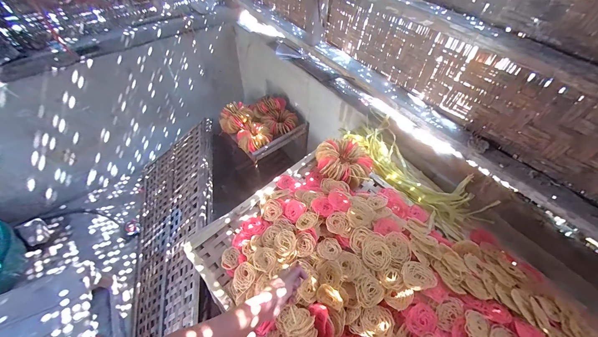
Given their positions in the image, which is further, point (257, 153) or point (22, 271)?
point (22, 271)

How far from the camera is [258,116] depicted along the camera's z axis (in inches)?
55.98

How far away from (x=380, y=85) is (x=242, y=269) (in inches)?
32.08

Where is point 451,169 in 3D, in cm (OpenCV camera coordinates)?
(55.8, 0.5, 92.0)

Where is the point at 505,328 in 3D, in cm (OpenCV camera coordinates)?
(42.8, 33.2, 52.1)

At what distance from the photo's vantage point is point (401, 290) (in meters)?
0.546

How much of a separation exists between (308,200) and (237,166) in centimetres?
115.4

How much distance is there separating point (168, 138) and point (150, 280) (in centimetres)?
101.5

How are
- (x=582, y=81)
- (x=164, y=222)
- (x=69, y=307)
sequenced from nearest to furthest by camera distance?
(x=582, y=81), (x=69, y=307), (x=164, y=222)

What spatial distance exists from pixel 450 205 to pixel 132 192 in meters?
2.039

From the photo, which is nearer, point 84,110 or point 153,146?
point 84,110

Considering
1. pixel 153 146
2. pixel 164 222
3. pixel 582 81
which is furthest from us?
pixel 153 146

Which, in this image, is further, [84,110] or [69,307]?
[84,110]

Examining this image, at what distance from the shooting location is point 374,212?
0.701 metres

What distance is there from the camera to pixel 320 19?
3.577 ft

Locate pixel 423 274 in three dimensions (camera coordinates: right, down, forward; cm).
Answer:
(27.4, 23.4, 55.6)

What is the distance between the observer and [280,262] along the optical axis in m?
0.650

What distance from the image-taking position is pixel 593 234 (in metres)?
0.678

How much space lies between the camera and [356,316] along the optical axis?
557 millimetres

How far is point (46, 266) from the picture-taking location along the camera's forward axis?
1559mm

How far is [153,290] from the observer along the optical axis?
1.221m

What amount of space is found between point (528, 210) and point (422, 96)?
508 millimetres

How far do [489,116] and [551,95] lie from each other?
0.146 metres
